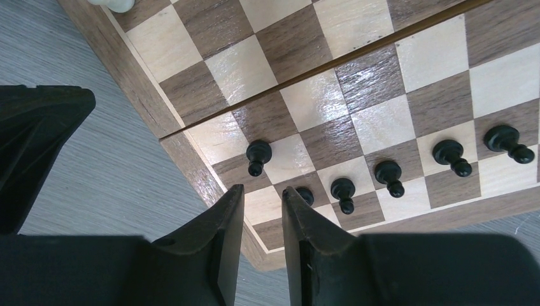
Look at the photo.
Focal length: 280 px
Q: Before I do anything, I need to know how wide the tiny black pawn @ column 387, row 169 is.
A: Around 0.5 inches.
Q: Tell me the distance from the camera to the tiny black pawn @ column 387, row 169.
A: Around 6.5 inches.
